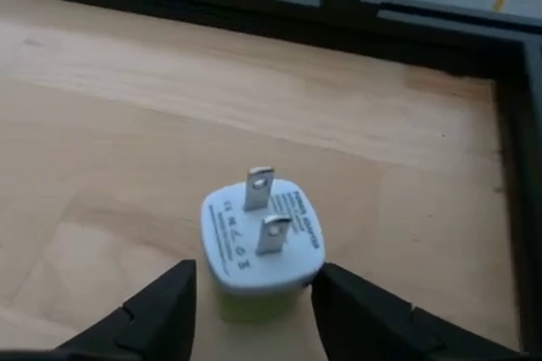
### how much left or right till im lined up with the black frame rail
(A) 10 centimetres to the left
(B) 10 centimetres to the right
(B)

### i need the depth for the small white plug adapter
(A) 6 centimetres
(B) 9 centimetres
(B)

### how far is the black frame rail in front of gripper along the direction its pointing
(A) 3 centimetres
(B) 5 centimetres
(A)

